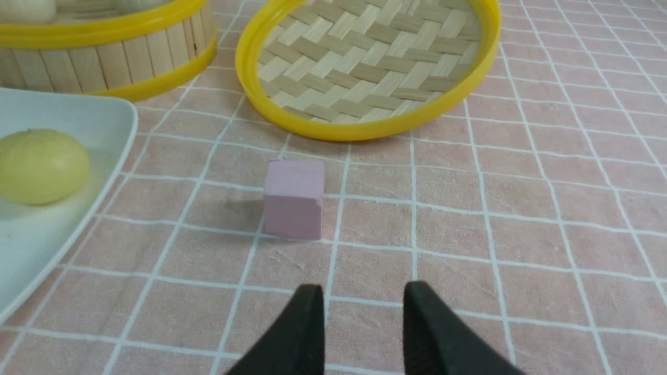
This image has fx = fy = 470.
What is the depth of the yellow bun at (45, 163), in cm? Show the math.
Real size: about 4.5 cm
Edges: (45, 128), (45, 205)
Size in the image = 205 - 128 = 77 px
Depth = focal length * real size / size in the image = 470 * 4.5 / 77 = 27.5 cm
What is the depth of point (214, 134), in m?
0.362
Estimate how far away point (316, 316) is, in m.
0.100
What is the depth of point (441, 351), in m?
0.082
